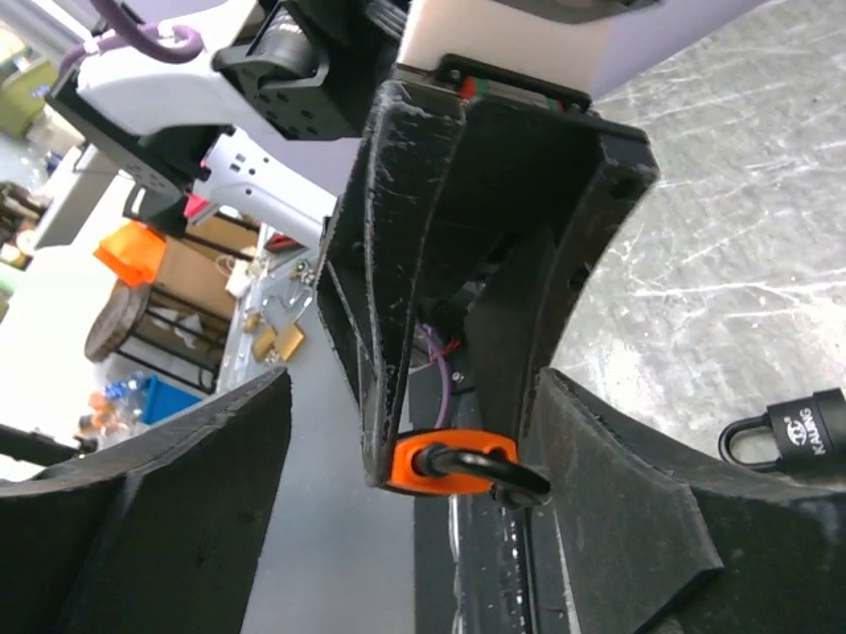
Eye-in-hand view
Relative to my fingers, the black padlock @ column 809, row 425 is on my right.
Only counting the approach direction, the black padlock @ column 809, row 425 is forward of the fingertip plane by 9.0 centimeters.
